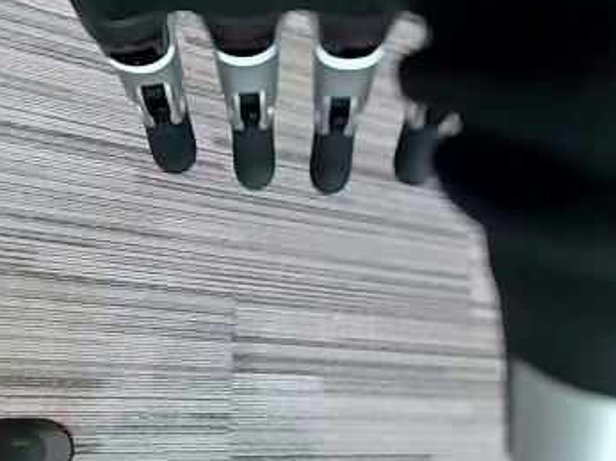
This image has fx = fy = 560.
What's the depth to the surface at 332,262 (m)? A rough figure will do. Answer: 0.71
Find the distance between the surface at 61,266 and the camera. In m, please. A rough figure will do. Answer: 0.58
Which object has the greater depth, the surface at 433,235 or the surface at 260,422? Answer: surface at 433,235
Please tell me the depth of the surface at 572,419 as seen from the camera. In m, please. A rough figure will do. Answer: 0.06
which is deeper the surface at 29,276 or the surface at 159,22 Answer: surface at 29,276
